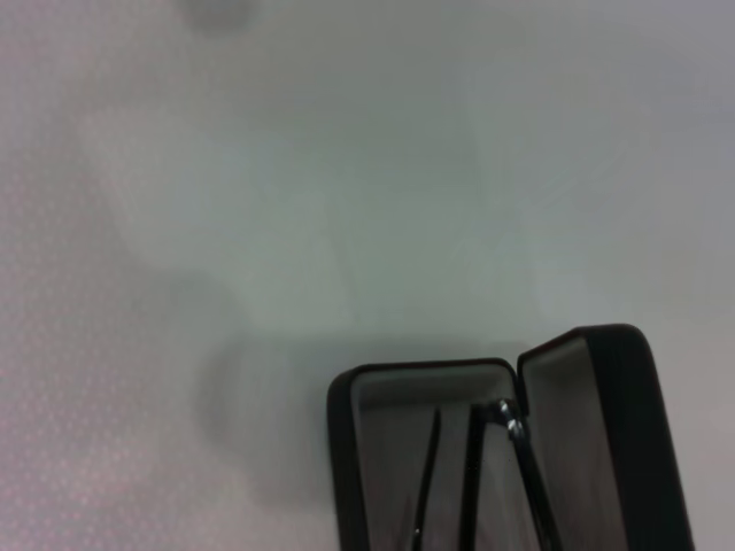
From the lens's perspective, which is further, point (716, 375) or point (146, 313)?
point (716, 375)

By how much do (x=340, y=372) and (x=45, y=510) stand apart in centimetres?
9.8

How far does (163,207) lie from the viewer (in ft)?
0.750

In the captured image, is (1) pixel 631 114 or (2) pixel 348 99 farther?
(1) pixel 631 114

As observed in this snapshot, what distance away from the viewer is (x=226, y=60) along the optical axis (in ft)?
0.828

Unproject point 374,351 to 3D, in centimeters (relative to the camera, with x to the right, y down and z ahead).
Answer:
(0.0, 2.7, 25.2)

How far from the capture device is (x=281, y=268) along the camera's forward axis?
0.244 metres

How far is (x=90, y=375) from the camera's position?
204mm

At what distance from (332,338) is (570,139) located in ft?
0.536

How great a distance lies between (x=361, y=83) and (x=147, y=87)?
0.278 ft

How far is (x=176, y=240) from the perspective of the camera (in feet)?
0.748

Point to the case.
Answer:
[484,448]

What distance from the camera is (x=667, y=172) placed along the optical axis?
0.364 metres

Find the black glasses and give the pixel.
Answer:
(477, 472)

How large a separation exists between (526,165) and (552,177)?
16mm

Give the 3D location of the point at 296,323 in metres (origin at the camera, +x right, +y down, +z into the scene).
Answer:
(-0.027, 0.016, 0.240)

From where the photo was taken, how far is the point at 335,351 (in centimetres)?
24.4

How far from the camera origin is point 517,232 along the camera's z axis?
300 mm

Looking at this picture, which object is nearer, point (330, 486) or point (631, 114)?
point (330, 486)
